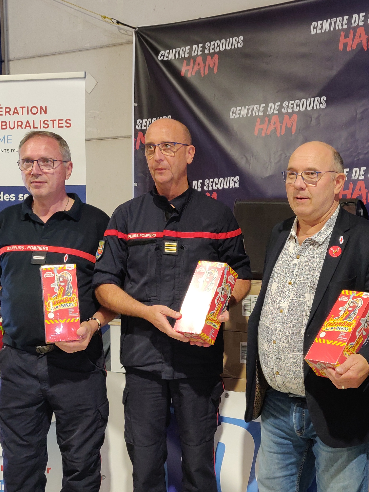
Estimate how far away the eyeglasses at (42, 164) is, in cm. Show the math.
Edge pixels: (16, 163), (68, 161)
Real size ≈ 18.8 cm
Size in pixels = sqrt((68 - 16)^2 + (163 - 161)^2) = 52 px
Focal length ≈ 670 px
Depth = focal length * real size / size in pixels = 670 * 18.8 / 52 = 242.2 cm
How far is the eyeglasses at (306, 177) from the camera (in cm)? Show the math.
Edge pixels: (286, 170), (337, 172)
Real size ≈ 16.8 cm
Size in pixels = sqrt((337 - 286)^2 + (172 - 170)^2) = 51 px
Depth = focal length * real size / size in pixels = 670 * 16.8 / 51 = 220.7 cm
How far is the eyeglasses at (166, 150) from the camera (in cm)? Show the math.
Edge pixels: (144, 146), (189, 145)
Real size ≈ 16.5 cm
Size in pixels = sqrt((189 - 144)^2 + (146 - 145)^2) = 45 px
Depth = focal length * real size / size in pixels = 670 * 16.5 / 45 = 245.7 cm
